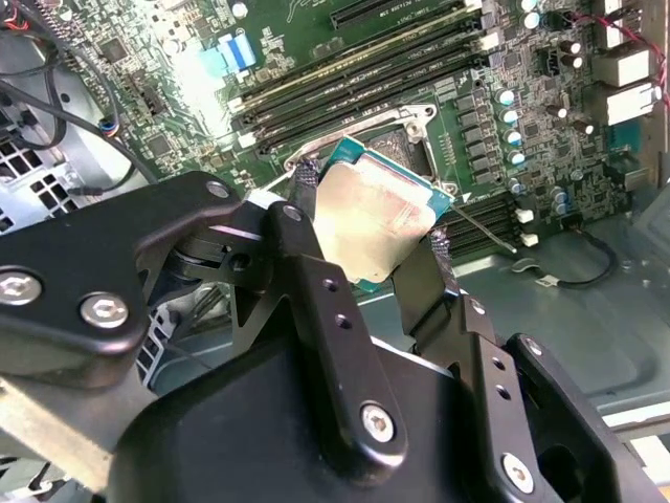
Judging by depth only, is the point at (467, 351) nearer to the viewer than the cpu near (377, 226)? Reply YES or NO.
Answer:
YES.
Depth of the point at (355, 57) from the viewer?
Answer:
239 mm.
How far away from the viewer does the point at (489, 27) sit?
Answer:
223 mm.
Say which is more distant from the camera: the point at (299, 269) or the point at (194, 383).
Answer:
The point at (299, 269).
